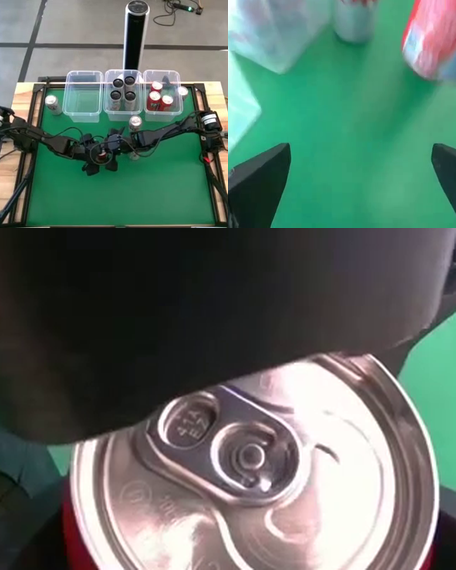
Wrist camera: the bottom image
- How far is the red can at (249,531) from the end of the gripper fingers? Give it in inches.
- approximately 1.2 inches
